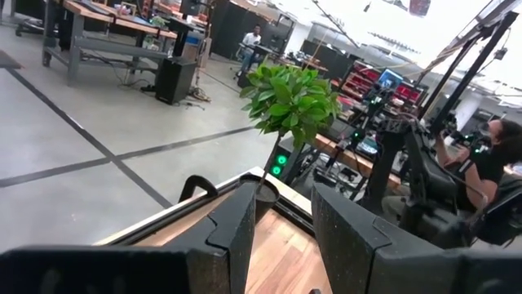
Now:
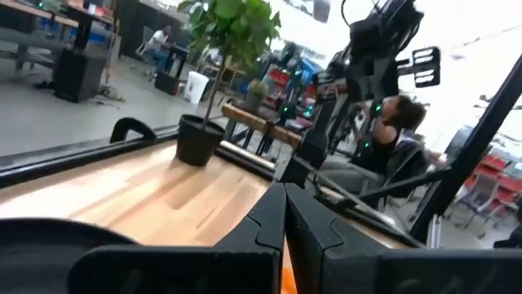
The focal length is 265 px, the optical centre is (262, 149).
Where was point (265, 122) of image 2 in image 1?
[334, 146]
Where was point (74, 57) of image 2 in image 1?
[172, 65]
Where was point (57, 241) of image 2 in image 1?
moved
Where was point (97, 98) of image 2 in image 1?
[187, 99]
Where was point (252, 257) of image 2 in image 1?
on the gripper
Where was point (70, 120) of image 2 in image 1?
[165, 121]
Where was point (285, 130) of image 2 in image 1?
[355, 155]
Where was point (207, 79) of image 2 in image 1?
hidden
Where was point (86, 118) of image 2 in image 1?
[177, 120]
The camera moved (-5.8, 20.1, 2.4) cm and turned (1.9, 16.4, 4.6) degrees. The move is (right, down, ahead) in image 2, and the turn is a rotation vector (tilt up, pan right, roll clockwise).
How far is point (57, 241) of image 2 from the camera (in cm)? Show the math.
Match in image 1: it moved, so can't triangulate
Depth by eye: about 20.4 cm
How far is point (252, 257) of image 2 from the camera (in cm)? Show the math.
Match in image 1: it moves with the camera, so can't triangulate
Depth by eye: about 3.4 cm
